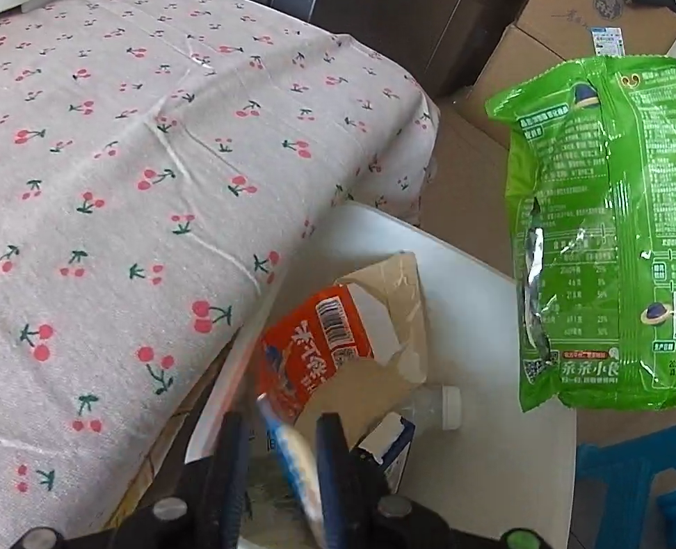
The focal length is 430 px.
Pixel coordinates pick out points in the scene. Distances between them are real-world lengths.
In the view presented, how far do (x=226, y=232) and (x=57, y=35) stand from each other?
0.237 metres

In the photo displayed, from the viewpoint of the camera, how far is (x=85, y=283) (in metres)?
0.137

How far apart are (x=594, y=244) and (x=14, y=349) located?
0.251 meters

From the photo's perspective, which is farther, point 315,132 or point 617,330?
point 315,132

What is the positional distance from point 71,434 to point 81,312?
4.4cm

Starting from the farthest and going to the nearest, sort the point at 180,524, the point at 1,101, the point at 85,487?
the point at 1,101
the point at 85,487
the point at 180,524

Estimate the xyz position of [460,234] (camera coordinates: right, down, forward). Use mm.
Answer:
(215, -73, 727)

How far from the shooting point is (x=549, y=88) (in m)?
0.188

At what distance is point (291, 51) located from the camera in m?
0.260

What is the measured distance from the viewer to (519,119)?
0.662ft

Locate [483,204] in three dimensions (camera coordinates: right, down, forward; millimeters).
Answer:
(289, -143, 812)

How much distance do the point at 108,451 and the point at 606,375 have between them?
0.730 ft

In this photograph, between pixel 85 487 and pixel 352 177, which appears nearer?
pixel 85 487

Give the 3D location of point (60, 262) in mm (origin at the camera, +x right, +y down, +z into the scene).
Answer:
(-104, -7, 138)

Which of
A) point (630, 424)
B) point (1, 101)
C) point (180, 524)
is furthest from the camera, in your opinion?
point (630, 424)

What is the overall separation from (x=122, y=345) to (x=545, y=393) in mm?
204

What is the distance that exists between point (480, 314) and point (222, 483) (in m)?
0.265

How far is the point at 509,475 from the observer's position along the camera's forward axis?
252 mm

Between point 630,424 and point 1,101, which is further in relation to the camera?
point 630,424

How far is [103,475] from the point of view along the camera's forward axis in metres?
0.109

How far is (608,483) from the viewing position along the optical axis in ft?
1.507

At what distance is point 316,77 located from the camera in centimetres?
26.6

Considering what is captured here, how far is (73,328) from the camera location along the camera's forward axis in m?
0.126
